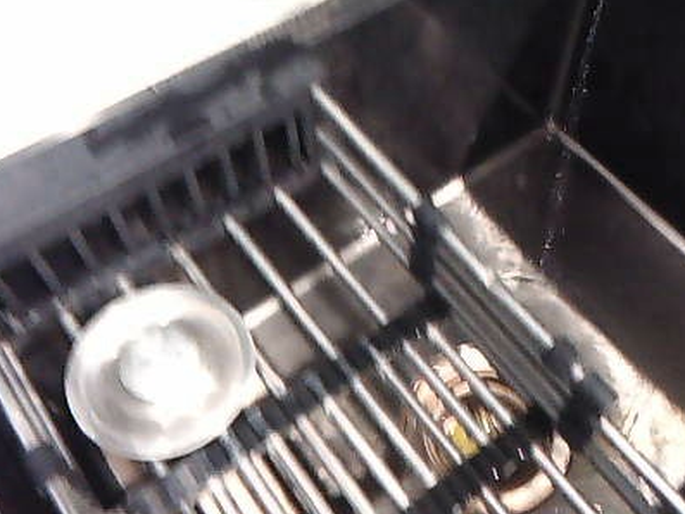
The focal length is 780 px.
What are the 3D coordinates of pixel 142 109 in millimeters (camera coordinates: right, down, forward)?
(-96, -72, 390)

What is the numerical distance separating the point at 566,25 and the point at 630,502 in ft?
1.132

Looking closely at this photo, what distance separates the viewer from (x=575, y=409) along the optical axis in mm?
334

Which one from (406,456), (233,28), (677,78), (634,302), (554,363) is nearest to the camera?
(554,363)

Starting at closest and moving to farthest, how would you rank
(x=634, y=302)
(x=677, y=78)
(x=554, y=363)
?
1. (x=554, y=363)
2. (x=677, y=78)
3. (x=634, y=302)

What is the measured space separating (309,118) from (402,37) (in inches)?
3.36

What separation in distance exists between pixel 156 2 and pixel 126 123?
9.2 centimetres

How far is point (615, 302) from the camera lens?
54.9 cm

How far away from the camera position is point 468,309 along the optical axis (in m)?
0.379

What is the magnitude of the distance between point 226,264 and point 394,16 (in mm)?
168

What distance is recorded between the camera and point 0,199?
365 millimetres

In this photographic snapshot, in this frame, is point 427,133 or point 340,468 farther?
point 427,133

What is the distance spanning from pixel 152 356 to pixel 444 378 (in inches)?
5.93

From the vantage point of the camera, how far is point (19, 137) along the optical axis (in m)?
0.392

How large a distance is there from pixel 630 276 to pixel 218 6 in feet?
1.118

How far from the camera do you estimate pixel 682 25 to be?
47.8cm

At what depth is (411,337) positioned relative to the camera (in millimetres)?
399

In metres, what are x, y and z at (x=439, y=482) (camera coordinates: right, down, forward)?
(0.045, 0.104, 0.361)

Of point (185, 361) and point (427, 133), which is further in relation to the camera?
point (427, 133)

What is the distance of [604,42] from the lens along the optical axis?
541 mm

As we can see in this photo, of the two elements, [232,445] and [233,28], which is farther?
[233,28]

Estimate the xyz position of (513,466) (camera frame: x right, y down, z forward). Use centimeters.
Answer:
(8.0, 9.8, 36.3)

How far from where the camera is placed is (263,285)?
1.463ft
